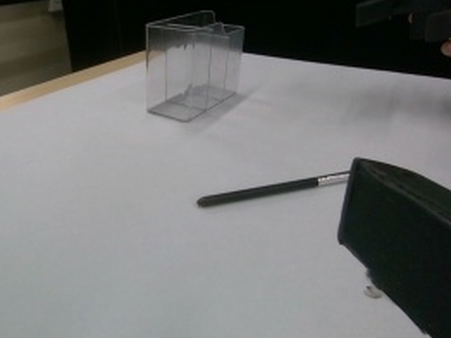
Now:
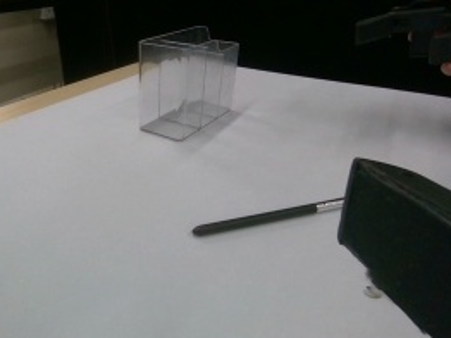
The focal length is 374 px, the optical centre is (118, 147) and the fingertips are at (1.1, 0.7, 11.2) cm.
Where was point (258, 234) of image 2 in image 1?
[261, 205]
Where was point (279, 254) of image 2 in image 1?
[281, 223]
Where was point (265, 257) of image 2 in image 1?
[268, 226]
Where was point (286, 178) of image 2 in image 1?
[289, 155]
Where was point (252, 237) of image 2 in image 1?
[255, 207]
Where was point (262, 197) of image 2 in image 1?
[266, 172]
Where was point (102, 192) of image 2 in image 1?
[110, 168]
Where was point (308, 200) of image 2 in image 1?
[310, 175]
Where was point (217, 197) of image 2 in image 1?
[222, 172]
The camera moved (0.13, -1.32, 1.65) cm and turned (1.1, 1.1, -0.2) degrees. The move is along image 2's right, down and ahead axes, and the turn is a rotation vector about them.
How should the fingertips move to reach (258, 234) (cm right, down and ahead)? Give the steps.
In image 1: (261, 205)
Lens distortion: small
With the camera's turn undone = (261, 205) rotated by (-1.1, -1.1, 0.2) degrees = (253, 212)
Shift in y = 212 - 234 = -22 px
Pixels from centre = 212 - 147 = 65 px
Depth = (focal length × move down - pixels from centre × move ahead) / shift = (374 × (-1.32) - 65 × 1.65) / (-22) = (-493.68 - 107.25) / (-22) = -600.93 / (-22) = 27.3 cm
Right of the camera = (x - centre x) × depth / focal length = (258 - 118) × 27.3 / 374 = 10.2 cm
Down from the camera = (y - centre y) × depth / focal length = (234 - 147) × 27.3 / 374 = 6.4 cm
From the fingertips = (right, down, depth) - fingertips = (10.2, 6.4, 27.3) - (1.1, 0.7, 11.2) = (9.1, 5.7, 16.1) cm
Between the fingers? no
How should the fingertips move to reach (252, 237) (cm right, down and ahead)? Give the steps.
In image 1: (255, 207)
Lens distortion: small
With the camera's turn undone = (255, 207) rotated by (-1.1, -1.1, 0.2) degrees = (247, 214)
Shift in y = 214 - 237 = -23 px
Pixels from centre = 214 - 147 = 67 px
Depth = (focal length × move down - pixels from centre × move ahead) / shift = (374 × (-1.32) - 67 × 1.65) / (-23) = (-493.68 - 110.55) / (-23) = -604.23 / (-23) = 26.3 cm
Right of the camera = (x - centre x) × depth / focal length = (252 - 118) × 26.3 / 374 = 9.4 cm
Down from the camera = (y - centre y) × depth / focal length = (237 - 147) × 26.3 / 374 = 6.3 cm
From the fingertips = (right, down, depth) - fingertips = (9.4, 6.3, 26.3) - (1.1, 0.7, 11.2) = (8.3, 5.6, 15.1) cm
Between the fingers? no
